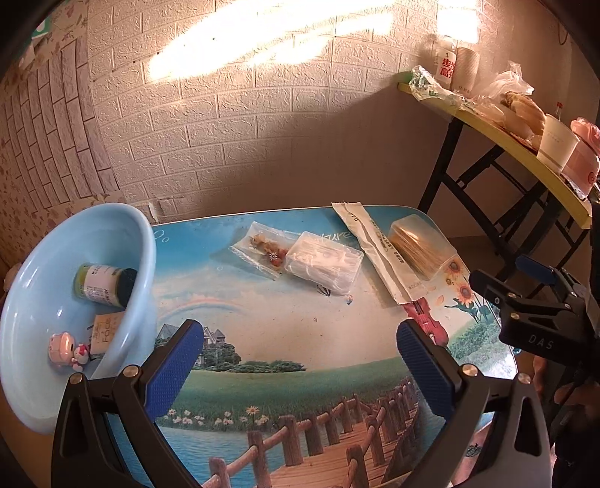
[request] Is it the case that the surface at (474, 127) is closer to the camera than the surface at (262, 115)?
[reply] yes
[request] Is it the case that the surface at (414, 369) is closer to the camera than the surface at (278, 333)?
[reply] yes
[request] Is it the case that the surface at (335, 396) is closer to the camera than the surface at (398, 330)?
[reply] no
[request] What's the as-the-crow-flies distance from the surface at (414, 369) to the surface at (398, 330)?
[reply] 2.5cm
